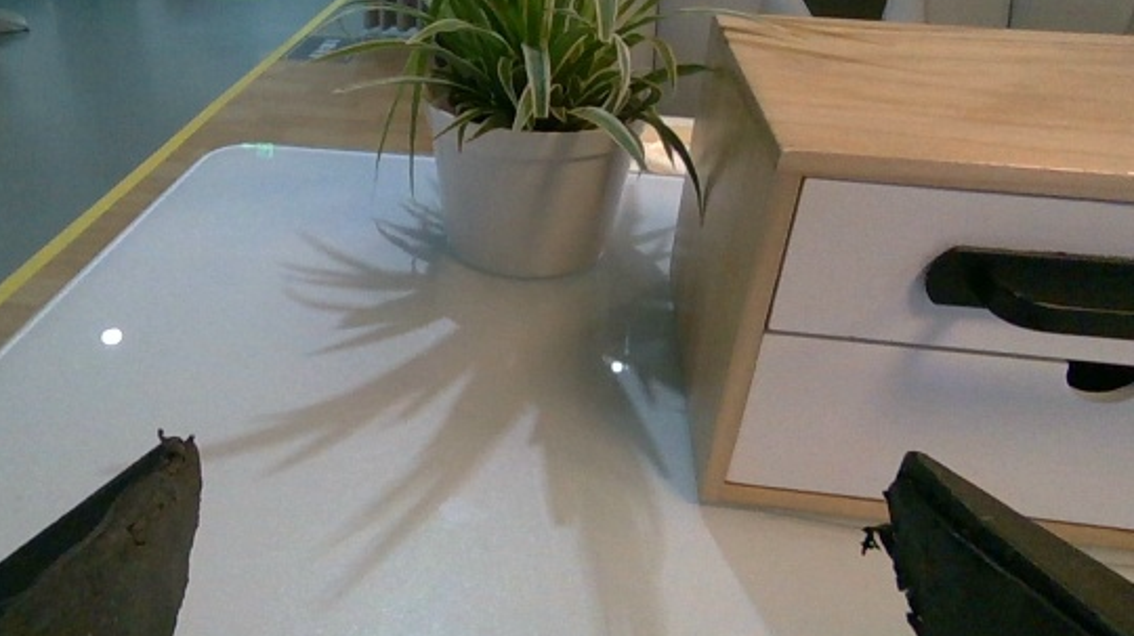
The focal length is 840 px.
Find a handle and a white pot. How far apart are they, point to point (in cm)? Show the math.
Handle: at (1040, 286), depth ≈ 34.6 cm
White pot: at (530, 198), depth ≈ 62.6 cm
Difference in the image plane ≈ 20.2 cm
Depth difference = 62.6 − 34.6 = 28.0 cm
Total distance = √(difference in the image plane² + depth difference²) = √(20.2² + 28.0²) = 34.5 cm
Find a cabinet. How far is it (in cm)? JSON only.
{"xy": [880, 99], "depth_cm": 41.9}
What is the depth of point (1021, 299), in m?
0.34
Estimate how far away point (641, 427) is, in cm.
52.7
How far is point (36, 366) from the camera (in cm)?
57.0
